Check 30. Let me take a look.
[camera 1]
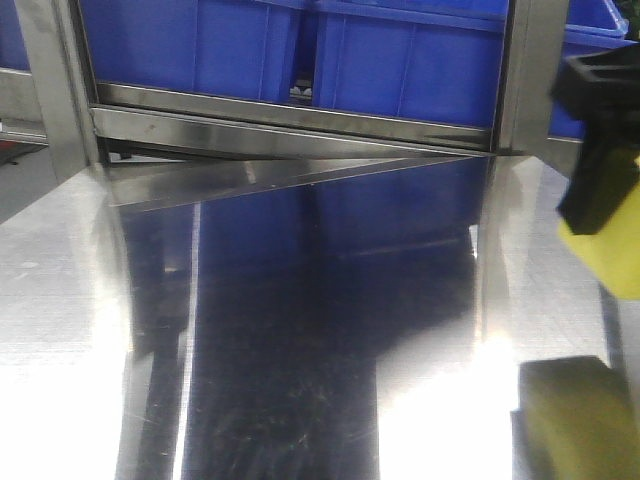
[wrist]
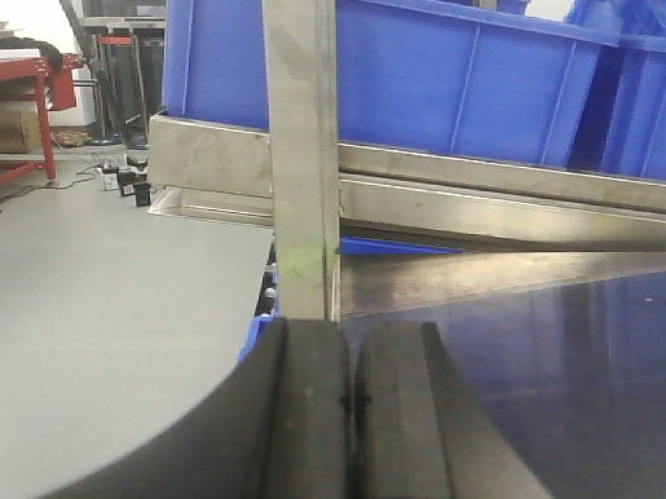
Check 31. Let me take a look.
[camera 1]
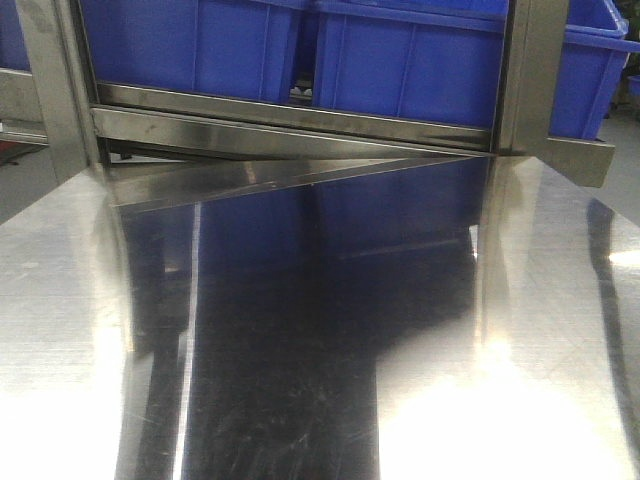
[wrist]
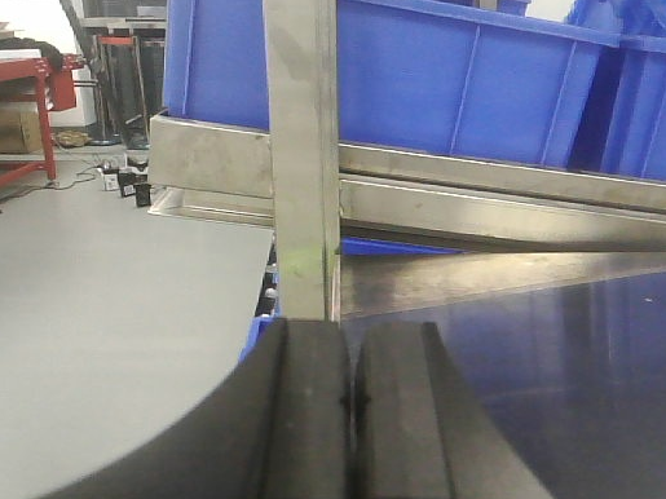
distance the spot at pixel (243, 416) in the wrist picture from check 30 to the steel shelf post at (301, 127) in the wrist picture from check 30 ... 50.8 cm
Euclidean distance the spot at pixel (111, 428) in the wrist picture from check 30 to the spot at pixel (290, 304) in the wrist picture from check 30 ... 107.8 cm
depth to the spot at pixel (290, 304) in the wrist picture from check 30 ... 62.8 cm
